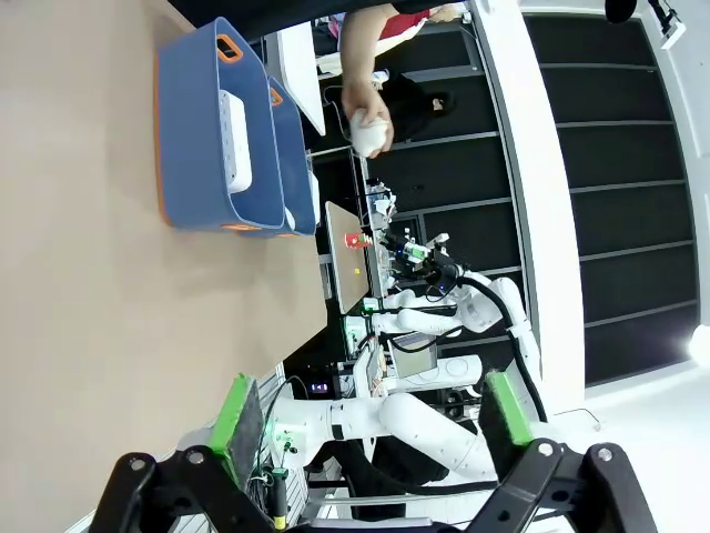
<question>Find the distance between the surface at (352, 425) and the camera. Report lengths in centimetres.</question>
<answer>95.1 centimetres.</answer>
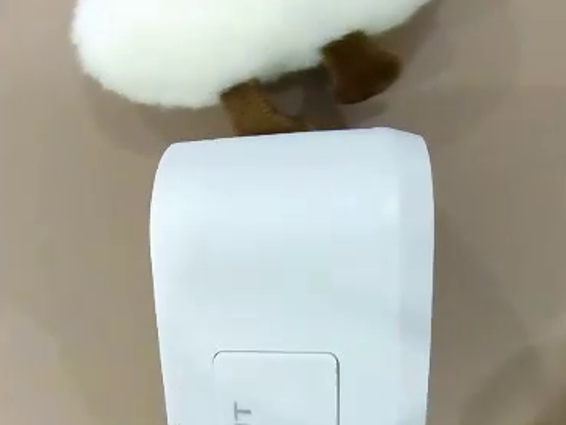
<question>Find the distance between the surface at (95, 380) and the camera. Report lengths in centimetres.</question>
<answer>17.3 centimetres.</answer>
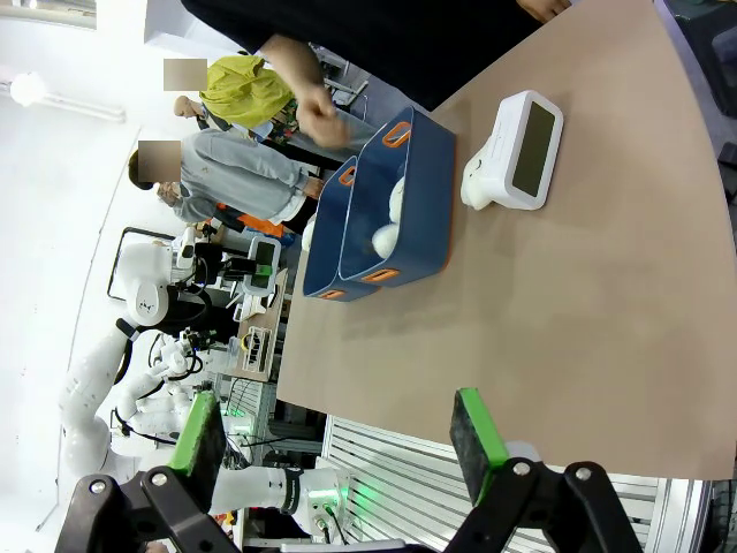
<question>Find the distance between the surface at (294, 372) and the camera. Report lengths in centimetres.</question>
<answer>113.4 centimetres.</answer>
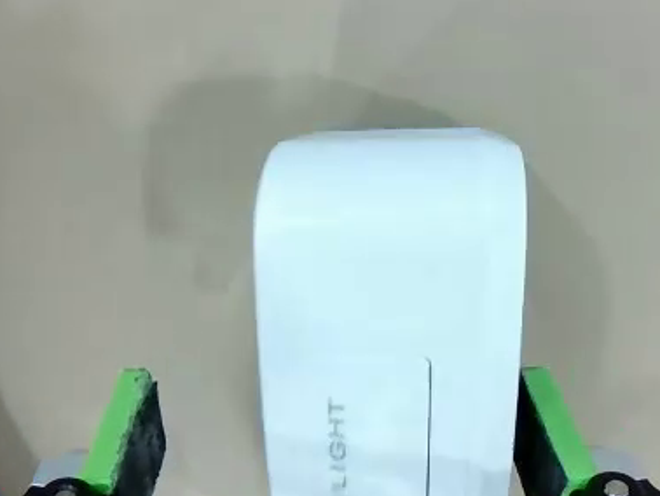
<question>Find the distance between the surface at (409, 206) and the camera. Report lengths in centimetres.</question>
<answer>9.9 centimetres.</answer>
